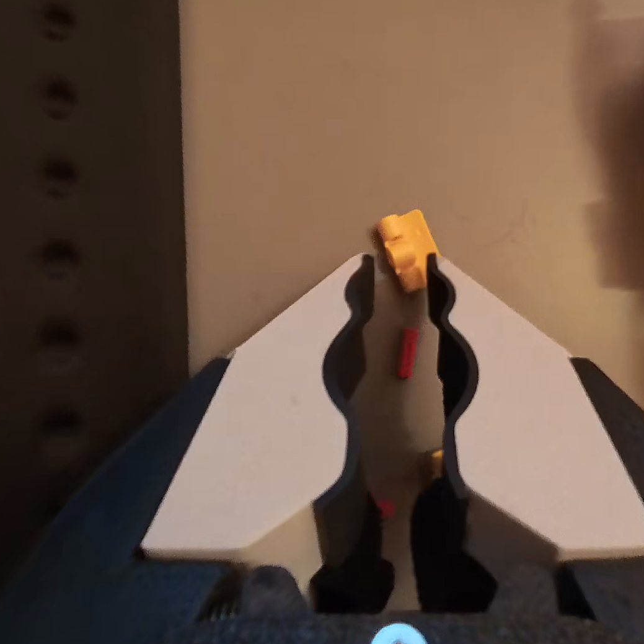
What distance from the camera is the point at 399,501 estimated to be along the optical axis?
0.15 m

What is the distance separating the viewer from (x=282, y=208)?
0.528 feet

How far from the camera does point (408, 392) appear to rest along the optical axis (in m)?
0.15

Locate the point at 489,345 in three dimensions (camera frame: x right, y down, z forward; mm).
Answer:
(34, 5, 94)

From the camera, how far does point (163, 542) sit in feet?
0.23

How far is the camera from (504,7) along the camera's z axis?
6.37 inches

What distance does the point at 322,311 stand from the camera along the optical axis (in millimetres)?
110

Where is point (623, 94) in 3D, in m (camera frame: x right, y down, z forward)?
(0.106, -0.079, 0.156)

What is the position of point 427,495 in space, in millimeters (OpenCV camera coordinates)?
(34, 53, 149)

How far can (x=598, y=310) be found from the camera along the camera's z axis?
5.95 inches

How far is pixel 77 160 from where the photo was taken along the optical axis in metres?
0.15

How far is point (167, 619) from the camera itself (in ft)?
0.20
